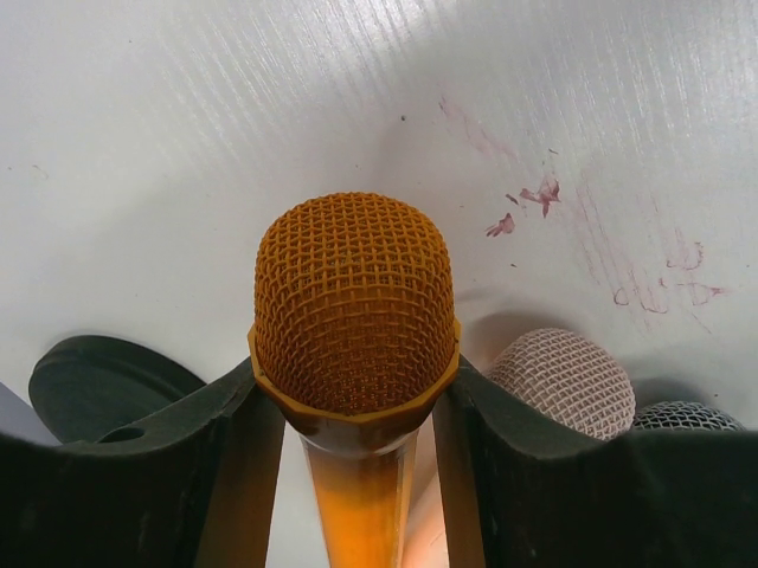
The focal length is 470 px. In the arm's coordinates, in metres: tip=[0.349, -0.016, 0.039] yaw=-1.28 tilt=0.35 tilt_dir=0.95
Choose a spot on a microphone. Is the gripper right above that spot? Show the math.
Microphone: at (353, 337)
Going straight down, the gripper lands at: (362, 347)
Error right in the image ≈ 0.010 m
Error up in the image ≈ 0.038 m
Image right, in the arm's axes = (cos(yaw), sin(yaw)) = (cos(-1.28), sin(-1.28)) = (0.287, -0.958)
Image up, in the arm's axes = (-sin(yaw), cos(yaw)) = (0.958, 0.287)
Move = error right × image right + error up × image up = 0.010 × (0.287, -0.958) + 0.038 × (0.958, 0.287) = (0.039, 0.001) m
Target = tip + move = (0.349, -0.016) + (0.039, 0.001) = (0.388, -0.015) m
Length of the move = √(0.039² + 0.001²) = 0.039 m
Lined up (within 0.02 m)? 0.039 ≥ 0.02, so no
